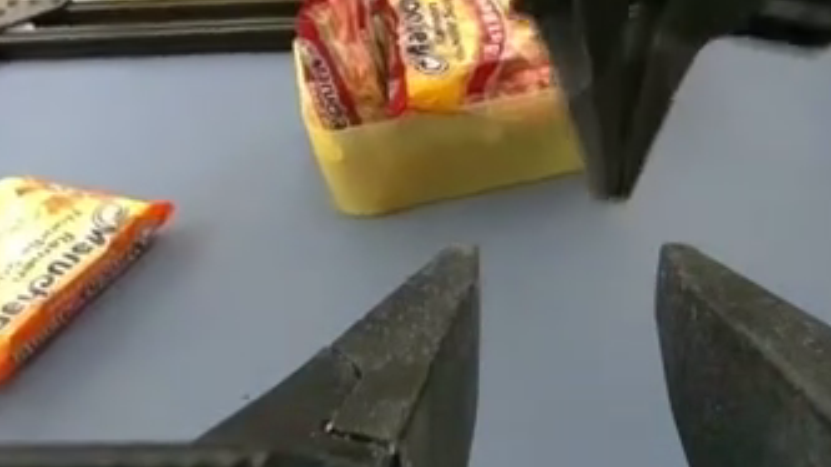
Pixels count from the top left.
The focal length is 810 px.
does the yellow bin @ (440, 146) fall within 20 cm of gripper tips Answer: no
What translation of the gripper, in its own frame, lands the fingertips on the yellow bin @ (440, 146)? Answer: 4.3 cm left, 10.5 cm down, 33.0 cm forward
